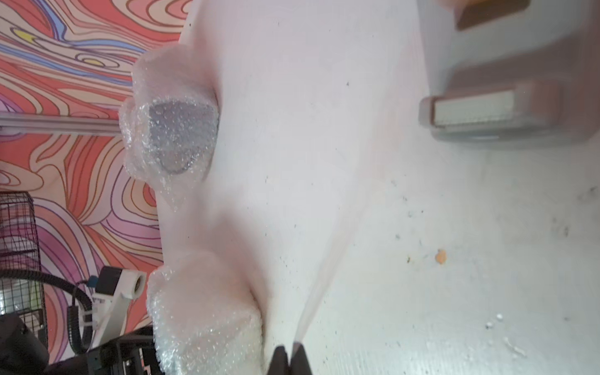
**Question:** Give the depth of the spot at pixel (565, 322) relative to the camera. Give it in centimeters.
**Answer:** 11.3

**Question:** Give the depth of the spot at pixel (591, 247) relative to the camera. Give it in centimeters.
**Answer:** 10.7

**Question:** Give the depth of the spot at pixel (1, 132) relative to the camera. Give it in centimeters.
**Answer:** 68.9

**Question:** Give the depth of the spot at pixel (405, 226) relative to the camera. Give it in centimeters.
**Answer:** 16.9

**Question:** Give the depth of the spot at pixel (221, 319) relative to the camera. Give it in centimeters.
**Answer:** 27.3

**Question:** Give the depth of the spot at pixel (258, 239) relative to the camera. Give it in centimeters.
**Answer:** 31.9

